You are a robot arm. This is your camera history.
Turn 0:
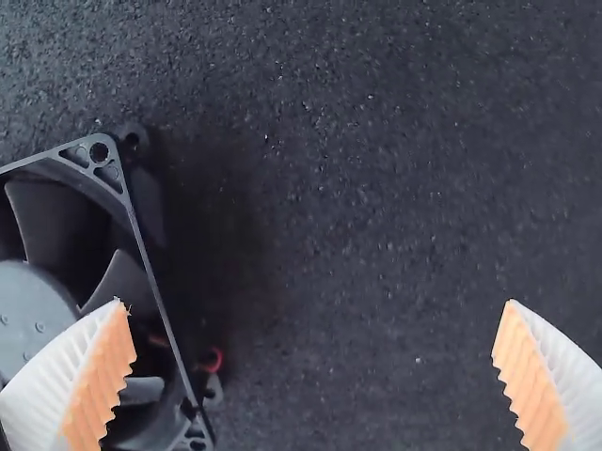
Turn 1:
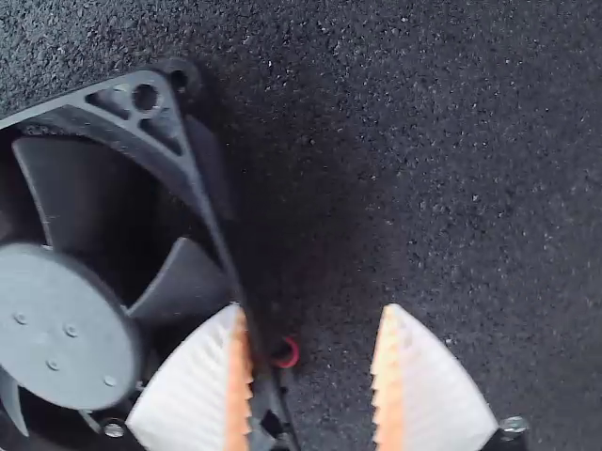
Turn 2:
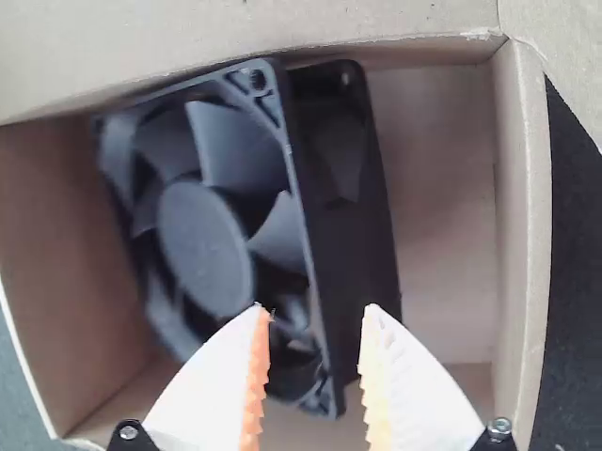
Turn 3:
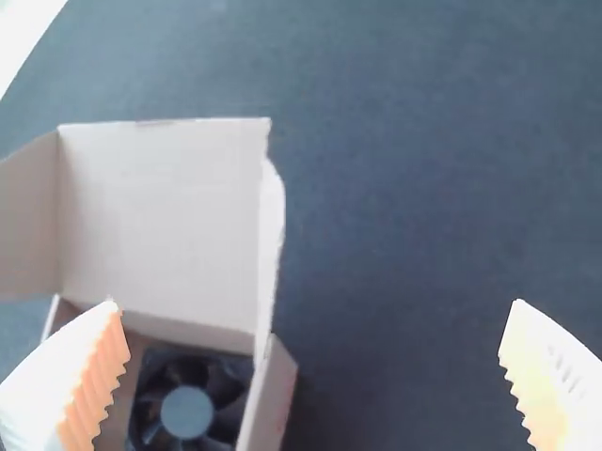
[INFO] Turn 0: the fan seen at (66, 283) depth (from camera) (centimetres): 12.1
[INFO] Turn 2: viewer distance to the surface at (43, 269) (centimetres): 16.6
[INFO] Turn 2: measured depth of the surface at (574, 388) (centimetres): 19.8
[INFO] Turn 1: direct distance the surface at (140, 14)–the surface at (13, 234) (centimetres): 5.5
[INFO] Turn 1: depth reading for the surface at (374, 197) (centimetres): 11.8
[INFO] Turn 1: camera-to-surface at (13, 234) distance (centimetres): 8.9
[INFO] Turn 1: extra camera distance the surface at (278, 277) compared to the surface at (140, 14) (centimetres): 2.7
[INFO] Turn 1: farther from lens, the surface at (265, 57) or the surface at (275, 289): surface at (275, 289)
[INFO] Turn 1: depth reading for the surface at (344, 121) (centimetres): 11.1
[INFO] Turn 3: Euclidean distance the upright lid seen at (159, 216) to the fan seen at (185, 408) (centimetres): 14.0
